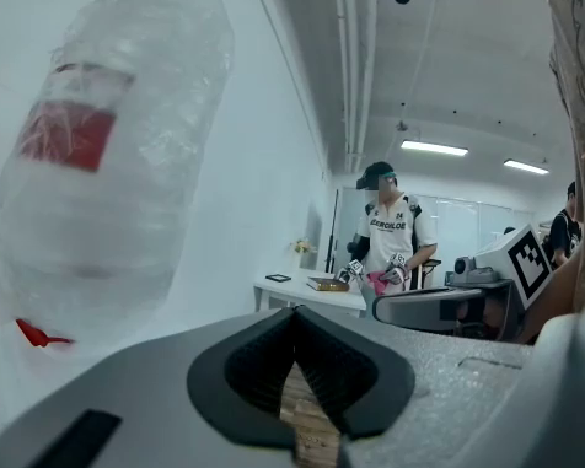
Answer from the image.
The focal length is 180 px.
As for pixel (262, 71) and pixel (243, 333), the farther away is pixel (262, 71).
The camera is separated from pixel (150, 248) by 19.2 cm.
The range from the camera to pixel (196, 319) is 60.2 cm.
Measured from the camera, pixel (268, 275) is 122.5 cm away.
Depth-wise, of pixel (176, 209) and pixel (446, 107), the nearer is pixel (176, 209).
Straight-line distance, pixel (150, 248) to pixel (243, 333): 18.9 cm.
